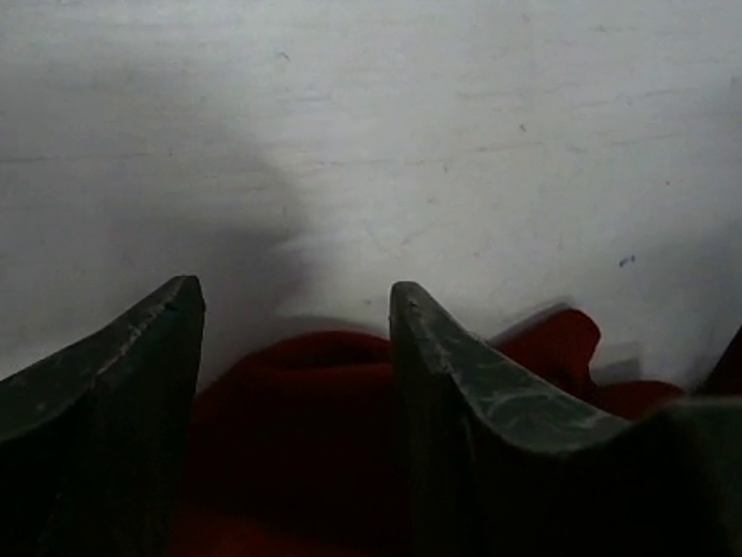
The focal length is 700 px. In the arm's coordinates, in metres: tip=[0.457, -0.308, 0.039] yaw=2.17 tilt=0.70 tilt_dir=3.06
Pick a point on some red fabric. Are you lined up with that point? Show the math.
Red fabric: at (289, 547)
Spot straight below the gripper: (261, 266)
Offset right in the image ≈ 0.002 m
Offset up in the image ≈ -0.080 m
Image right, in the arm's axes = (cos(yaw), sin(yaw)) = (cos(2.17), sin(2.17)) = (-0.564, 0.826)
Image up, in the arm's axes = (-sin(yaw), cos(yaw)) = (-0.826, -0.564)
Move = offset right * image right + offset up * image up = 0.002 * (-0.564, 0.826) + (-0.080) * (-0.826, -0.564) = (0.065, 0.047) m
Target = tip + move = (0.457, -0.308) + (0.065, 0.047) = (0.522, -0.261) m
Distance to move = sqrt(0.065^2 + 0.047^2) = 0.080 m
Lined up (within 0.02 m)? 0.080 >= 0.02, so no
